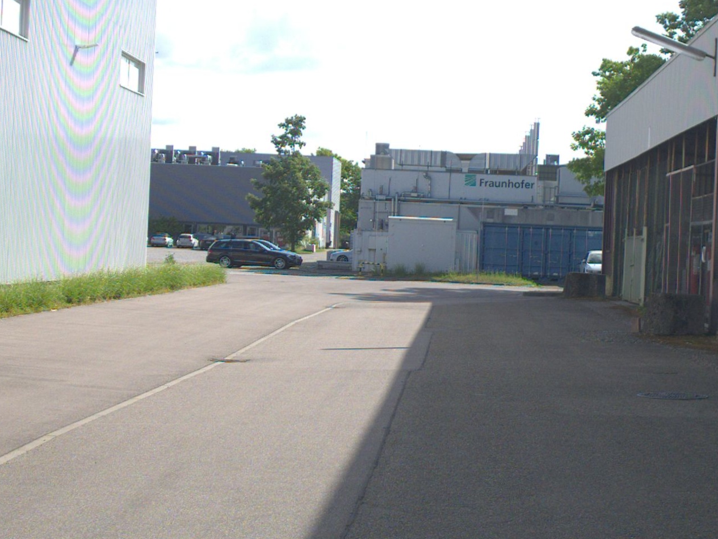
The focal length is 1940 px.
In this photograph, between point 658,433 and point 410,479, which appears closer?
point 410,479

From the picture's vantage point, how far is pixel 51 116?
44566 mm

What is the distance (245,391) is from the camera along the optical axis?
20092mm

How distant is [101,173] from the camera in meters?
50.8

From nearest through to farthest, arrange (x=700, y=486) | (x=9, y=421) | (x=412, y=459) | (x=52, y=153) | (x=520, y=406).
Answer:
(x=700, y=486) < (x=412, y=459) < (x=9, y=421) < (x=520, y=406) < (x=52, y=153)

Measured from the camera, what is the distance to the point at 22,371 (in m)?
21.1

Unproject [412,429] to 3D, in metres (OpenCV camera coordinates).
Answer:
(0.44, 1.30, 15.97)

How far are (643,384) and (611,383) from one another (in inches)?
16.5

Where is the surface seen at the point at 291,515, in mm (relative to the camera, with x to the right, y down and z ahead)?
(-382, 1380, 10978)

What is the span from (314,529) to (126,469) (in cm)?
295

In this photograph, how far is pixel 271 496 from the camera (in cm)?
1164

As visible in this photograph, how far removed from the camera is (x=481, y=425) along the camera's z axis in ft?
53.7

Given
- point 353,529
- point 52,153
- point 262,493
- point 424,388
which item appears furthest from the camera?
point 52,153

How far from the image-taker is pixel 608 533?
10453 millimetres

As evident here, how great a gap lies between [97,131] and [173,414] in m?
33.5

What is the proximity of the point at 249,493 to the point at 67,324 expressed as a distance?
19.2 m

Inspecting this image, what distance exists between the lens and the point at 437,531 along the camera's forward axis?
10.4 metres

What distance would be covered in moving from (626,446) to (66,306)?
836 inches

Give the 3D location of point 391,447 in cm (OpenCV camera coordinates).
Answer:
(24, 132, 1448)

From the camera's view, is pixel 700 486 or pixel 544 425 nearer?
pixel 700 486

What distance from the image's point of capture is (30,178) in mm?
42808

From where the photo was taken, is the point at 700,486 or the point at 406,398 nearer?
the point at 700,486

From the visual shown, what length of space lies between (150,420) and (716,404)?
585 centimetres
